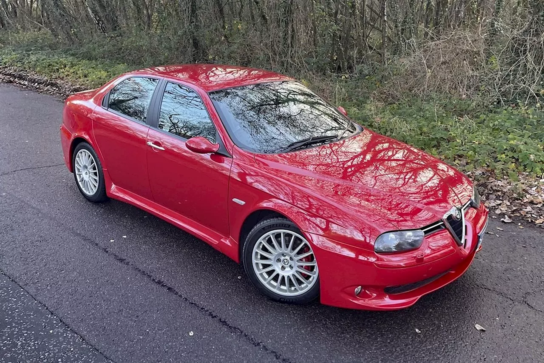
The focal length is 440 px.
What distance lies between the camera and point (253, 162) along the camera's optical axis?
3.32m

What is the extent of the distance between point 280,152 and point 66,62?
11615mm

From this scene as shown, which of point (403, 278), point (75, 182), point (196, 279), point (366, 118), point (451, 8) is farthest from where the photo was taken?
point (451, 8)

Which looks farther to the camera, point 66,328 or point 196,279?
point 196,279

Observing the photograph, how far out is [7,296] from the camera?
10.8 ft

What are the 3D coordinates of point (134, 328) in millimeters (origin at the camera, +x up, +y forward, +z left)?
(-1003, 2980, 943)

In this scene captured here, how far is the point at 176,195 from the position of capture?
3828 mm

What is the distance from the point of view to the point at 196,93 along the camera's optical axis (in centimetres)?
385

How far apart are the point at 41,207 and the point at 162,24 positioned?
8.67 meters

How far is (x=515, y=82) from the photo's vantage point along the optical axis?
7.56 m

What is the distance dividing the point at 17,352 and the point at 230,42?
375 inches

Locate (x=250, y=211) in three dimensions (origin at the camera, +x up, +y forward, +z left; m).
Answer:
(-0.22, 3.24, 0.16)

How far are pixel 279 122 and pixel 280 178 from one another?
0.83 metres

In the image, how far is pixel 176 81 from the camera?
13.4ft

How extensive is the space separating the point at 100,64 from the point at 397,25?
8.36 meters

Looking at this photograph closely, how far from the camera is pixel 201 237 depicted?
3.69m

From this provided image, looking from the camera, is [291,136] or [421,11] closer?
[291,136]

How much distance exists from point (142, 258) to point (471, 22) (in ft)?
25.8

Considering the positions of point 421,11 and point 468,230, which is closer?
point 468,230

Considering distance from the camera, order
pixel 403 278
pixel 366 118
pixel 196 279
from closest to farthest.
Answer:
pixel 403 278
pixel 196 279
pixel 366 118

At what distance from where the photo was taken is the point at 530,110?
6867 mm

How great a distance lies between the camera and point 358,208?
113 inches

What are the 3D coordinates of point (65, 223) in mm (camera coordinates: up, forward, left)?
(-425, 4398, 2087)
